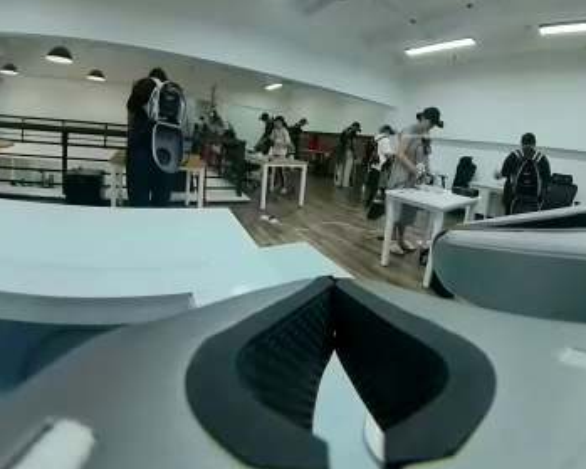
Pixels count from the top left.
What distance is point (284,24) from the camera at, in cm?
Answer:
About 321.0 cm from the camera.
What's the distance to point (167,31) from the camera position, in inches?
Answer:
102.4 in, roughly.
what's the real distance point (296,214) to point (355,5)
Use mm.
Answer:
I get 3548 mm.
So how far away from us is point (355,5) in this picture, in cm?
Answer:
286.7 cm.
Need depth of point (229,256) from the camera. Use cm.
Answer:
It's roughly 31.6 cm from the lens.
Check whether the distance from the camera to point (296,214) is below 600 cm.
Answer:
yes
